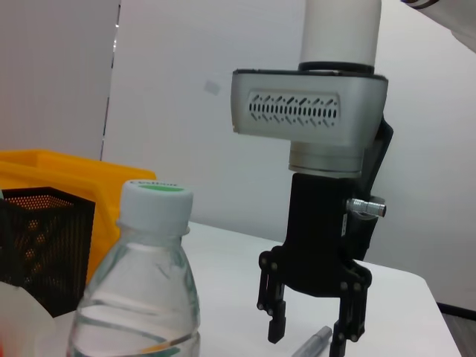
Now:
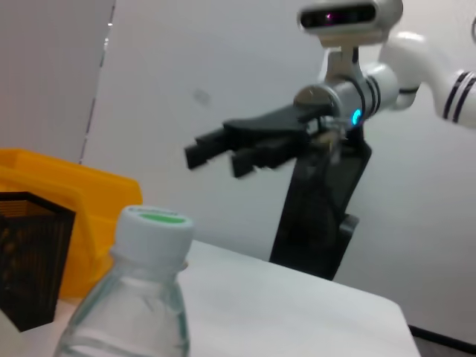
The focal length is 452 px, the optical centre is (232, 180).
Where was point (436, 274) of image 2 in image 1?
[468, 250]
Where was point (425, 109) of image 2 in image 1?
[445, 84]
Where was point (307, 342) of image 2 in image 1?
[329, 316]
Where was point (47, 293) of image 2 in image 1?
[74, 281]
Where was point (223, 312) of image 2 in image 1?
[245, 293]
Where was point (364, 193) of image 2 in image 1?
[388, 173]
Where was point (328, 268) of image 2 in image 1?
[357, 250]
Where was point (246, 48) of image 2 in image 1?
[253, 35]
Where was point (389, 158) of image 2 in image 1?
[411, 136]
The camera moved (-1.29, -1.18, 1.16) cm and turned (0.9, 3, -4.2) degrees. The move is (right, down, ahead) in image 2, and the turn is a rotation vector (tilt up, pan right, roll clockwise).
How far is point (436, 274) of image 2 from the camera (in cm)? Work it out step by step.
Same point in image 1: (468, 250)
Lens distortion: small
With the camera's turn undone = (468, 250) rotated by (-0.9, -3, 4.2) degrees = (433, 271)
Shift in x = 433 - 436 = -3 px, too small to triangulate
Depth by eye ~ 246.3 cm
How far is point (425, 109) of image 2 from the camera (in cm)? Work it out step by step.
Same point in image 1: (445, 84)
Lens distortion: small
With the camera's turn undone = (445, 84) rotated by (-0.9, -3, 4.2) degrees = (422, 108)
Shift in x = 422 - 425 = -3 px, too small to triangulate
Depth by eye ~ 234.8 cm
